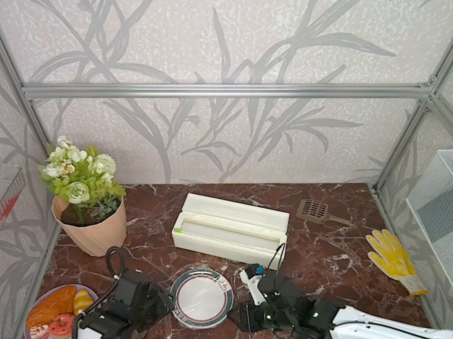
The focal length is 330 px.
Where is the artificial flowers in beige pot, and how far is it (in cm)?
(88, 204), 92.8 cm
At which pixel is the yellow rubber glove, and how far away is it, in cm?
(389, 259), 101.7 cm
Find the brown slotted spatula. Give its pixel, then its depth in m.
(314, 210), 1.127 m
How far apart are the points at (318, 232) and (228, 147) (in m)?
0.42
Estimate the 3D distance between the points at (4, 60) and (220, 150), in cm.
67.2
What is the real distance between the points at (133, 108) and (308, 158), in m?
0.63
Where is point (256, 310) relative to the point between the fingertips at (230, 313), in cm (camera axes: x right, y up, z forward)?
5.0, 3.3, -8.5
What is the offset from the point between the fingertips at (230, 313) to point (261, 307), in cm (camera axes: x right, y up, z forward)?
6.0, 4.1, -9.3
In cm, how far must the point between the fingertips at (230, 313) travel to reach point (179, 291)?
19.8
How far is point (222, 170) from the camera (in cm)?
122.8
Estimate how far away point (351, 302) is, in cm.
94.1
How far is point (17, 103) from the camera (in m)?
0.97
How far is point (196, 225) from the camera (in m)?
1.04
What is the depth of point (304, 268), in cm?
101.4
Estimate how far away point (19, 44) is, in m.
0.87
